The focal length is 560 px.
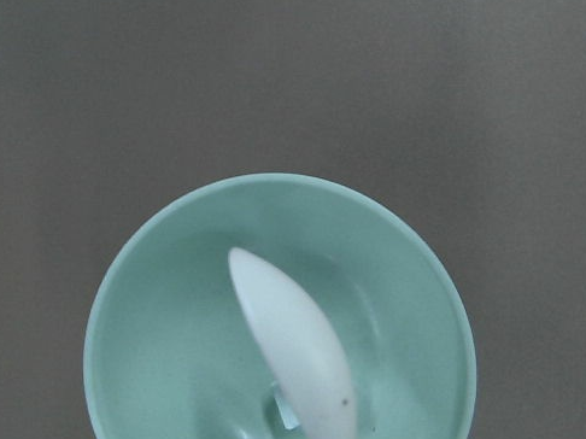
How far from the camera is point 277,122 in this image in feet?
0.81

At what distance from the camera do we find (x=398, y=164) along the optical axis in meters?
0.24

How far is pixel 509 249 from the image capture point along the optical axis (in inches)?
9.29

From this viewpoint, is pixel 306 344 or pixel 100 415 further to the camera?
pixel 100 415

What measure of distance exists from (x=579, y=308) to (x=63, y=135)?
239 mm

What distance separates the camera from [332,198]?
0.616ft

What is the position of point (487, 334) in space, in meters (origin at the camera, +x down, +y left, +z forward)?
(0.048, -0.082, 0.235)

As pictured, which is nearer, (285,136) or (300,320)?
(300,320)

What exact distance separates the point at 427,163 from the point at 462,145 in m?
0.02

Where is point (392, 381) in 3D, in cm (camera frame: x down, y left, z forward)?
(6.5, -4.0, 22.3)

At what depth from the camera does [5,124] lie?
0.26 meters

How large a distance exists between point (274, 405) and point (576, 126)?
171 millimetres

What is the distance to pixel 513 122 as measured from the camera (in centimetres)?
23.9

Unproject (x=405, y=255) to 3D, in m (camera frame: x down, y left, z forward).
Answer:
(0.012, -0.038, 0.189)

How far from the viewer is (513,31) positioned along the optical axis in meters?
0.24

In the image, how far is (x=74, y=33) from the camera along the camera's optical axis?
0.857 feet

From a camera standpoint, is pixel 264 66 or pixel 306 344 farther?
pixel 264 66

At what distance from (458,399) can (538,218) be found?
93mm

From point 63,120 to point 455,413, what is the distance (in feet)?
0.69

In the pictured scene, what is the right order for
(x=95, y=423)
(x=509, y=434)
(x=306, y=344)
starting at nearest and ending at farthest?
(x=306, y=344), (x=95, y=423), (x=509, y=434)

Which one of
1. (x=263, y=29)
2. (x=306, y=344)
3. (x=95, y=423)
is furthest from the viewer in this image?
(x=263, y=29)

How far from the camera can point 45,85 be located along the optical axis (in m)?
0.26

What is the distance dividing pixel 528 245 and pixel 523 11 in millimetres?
98
